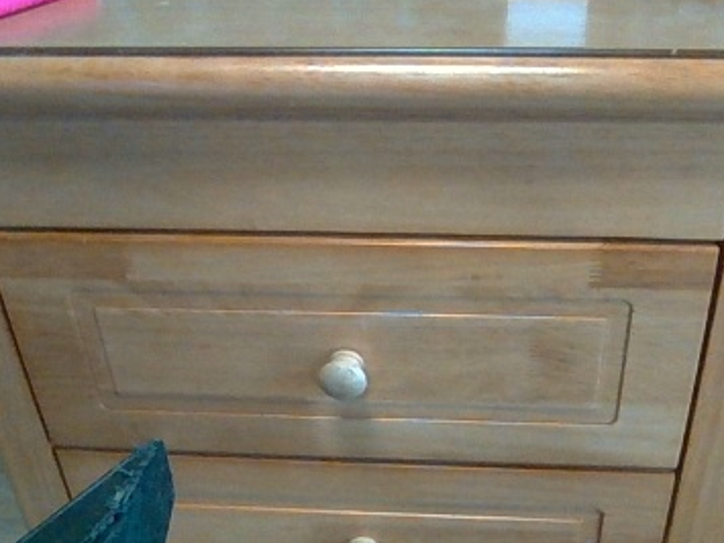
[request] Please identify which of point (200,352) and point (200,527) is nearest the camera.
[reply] point (200,352)
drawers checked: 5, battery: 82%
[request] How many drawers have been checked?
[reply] 5 drawers have been checked.
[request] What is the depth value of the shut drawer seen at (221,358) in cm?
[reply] 45.1
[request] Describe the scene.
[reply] The view shows the front of a wooden cabinet with drawers and round knobs, below a shiny top surface. A bit of something pink sits at the top left corner, and a dark green pointed piece, likely part of the gripper, reaches in from the bottom left.
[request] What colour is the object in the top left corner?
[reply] It is bright pink.
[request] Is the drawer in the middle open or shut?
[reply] The middle drawer is shut.
